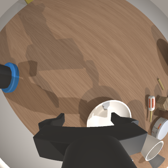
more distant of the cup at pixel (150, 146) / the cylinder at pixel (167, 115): cylinder
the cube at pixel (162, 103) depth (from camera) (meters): 0.153
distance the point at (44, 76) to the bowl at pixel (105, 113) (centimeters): 16.7
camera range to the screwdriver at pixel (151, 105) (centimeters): 16.3
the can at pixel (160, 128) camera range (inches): 5.6
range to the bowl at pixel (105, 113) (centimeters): 17.4
